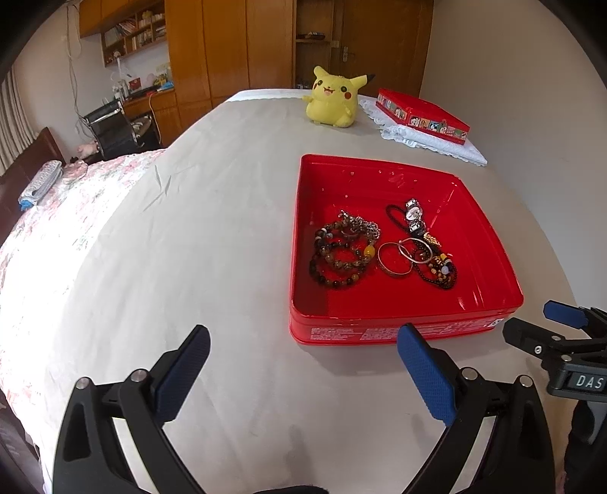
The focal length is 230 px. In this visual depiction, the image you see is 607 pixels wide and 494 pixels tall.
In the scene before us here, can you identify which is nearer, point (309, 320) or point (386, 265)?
point (309, 320)

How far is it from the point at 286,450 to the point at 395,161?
509 millimetres

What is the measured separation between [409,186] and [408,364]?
0.300 metres

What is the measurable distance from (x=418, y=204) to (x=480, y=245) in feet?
0.370

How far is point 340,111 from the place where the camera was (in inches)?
18.83

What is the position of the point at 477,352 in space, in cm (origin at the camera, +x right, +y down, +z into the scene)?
(20.1, 10.9, 19.6)

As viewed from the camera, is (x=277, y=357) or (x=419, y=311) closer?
(x=277, y=357)

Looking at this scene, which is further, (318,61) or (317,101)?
(318,61)

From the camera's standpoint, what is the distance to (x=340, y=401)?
177 millimetres

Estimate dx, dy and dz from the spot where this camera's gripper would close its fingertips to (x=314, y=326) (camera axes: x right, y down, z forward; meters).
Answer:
(0.009, 0.017, 0.040)

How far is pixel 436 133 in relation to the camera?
20.37 inches

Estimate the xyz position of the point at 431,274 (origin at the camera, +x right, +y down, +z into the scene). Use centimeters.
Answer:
(16.2, 2.1, 26.1)

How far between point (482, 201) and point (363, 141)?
0.997ft

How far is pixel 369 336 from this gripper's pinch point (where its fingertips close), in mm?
88

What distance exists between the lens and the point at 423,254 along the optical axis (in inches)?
10.77

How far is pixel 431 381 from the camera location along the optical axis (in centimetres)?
7.0

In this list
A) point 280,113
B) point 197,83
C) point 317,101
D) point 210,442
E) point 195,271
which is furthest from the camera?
point 197,83

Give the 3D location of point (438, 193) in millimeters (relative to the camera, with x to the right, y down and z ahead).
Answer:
(222, -106, 323)

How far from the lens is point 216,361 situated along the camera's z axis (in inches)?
7.65

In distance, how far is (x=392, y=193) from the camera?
0.333 metres

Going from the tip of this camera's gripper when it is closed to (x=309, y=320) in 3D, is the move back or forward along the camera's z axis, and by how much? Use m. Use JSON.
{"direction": "forward", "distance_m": 0.030}

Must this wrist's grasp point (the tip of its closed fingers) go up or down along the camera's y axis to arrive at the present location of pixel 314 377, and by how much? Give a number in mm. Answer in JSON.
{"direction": "down", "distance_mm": 73}

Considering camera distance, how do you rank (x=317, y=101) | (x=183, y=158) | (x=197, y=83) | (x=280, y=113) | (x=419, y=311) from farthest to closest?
(x=197, y=83) > (x=280, y=113) > (x=317, y=101) > (x=183, y=158) > (x=419, y=311)

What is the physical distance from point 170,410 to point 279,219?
269 mm

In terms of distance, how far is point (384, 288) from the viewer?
25.0 cm

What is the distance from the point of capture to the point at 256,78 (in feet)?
4.881

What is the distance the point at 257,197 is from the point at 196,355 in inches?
11.07
